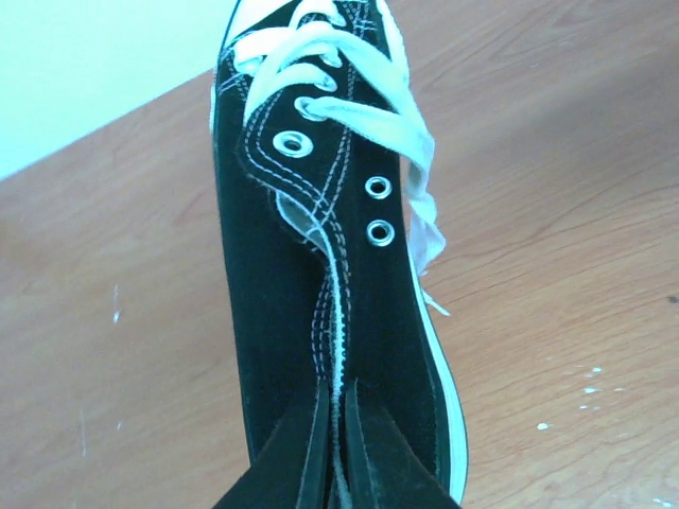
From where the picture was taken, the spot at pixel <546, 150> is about 364 millimetres away.
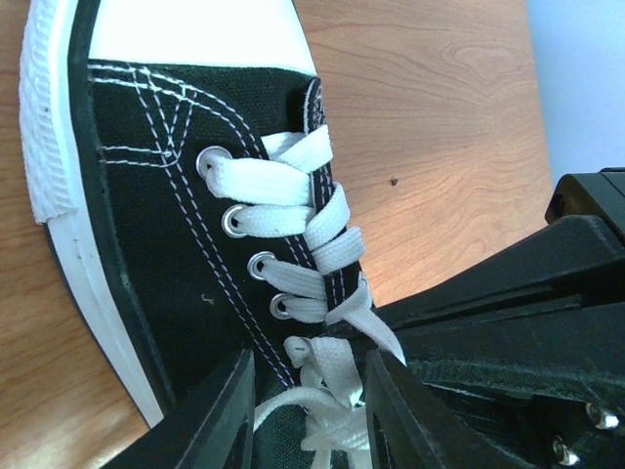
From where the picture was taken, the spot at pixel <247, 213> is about 102 millimetres away.
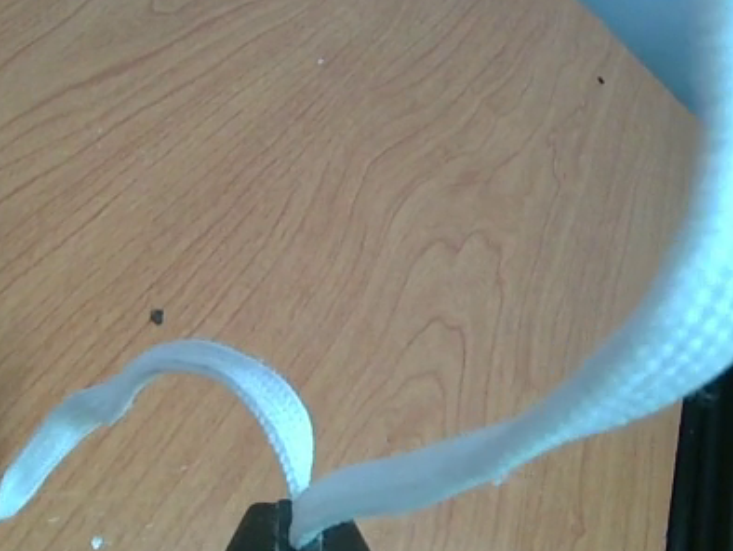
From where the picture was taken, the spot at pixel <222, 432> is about 228 millimetres away.
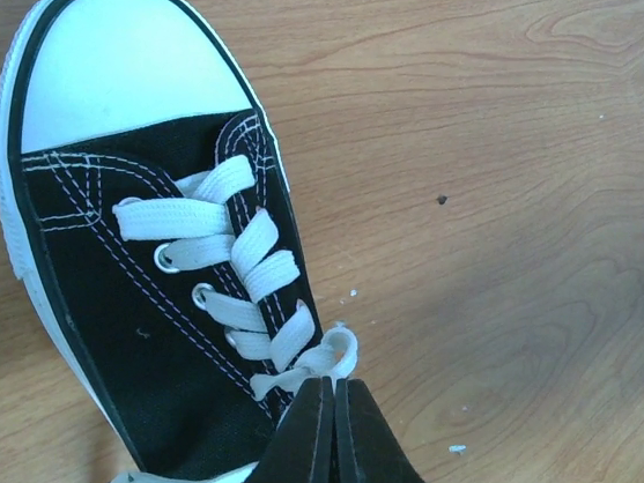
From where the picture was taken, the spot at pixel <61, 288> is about 130 millimetres away.
